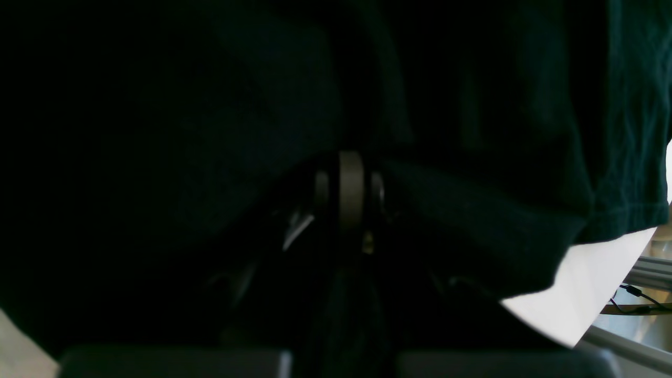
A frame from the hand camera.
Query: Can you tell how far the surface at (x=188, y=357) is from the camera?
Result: 4.0 centimetres
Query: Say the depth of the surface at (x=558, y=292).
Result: 16.9 centimetres
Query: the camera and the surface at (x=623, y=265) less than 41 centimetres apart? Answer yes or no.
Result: yes
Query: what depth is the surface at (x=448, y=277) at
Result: 6.4 centimetres
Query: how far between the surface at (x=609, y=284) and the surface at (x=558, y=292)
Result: 5.2 centimetres
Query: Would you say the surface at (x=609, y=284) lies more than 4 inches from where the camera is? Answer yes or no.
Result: yes
